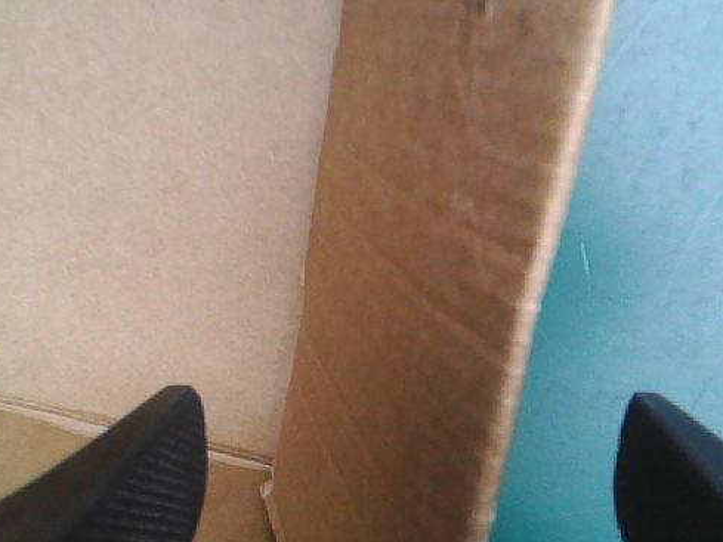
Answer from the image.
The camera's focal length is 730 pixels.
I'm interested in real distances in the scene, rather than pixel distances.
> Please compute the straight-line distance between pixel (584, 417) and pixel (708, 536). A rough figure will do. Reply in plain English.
roughly 12 cm
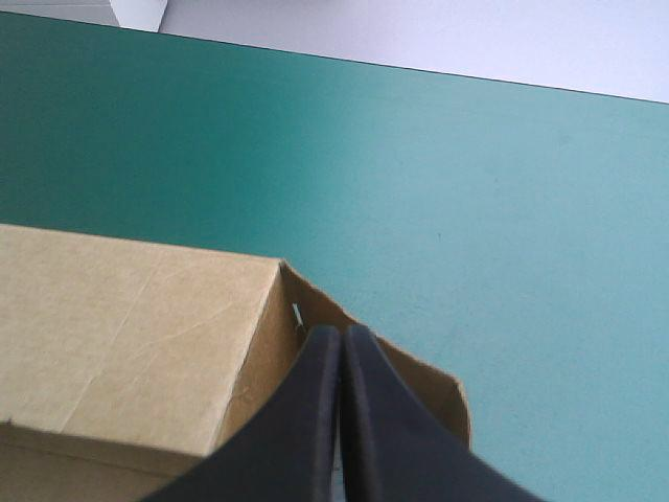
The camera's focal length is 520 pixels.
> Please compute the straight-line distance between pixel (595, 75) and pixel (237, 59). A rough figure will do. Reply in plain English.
roughly 47 cm
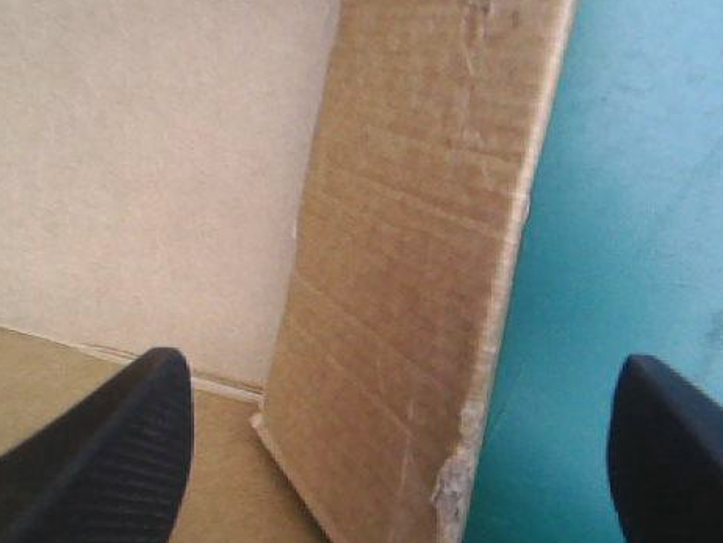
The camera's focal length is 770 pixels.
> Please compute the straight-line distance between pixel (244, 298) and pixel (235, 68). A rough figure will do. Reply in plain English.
roughly 8 cm
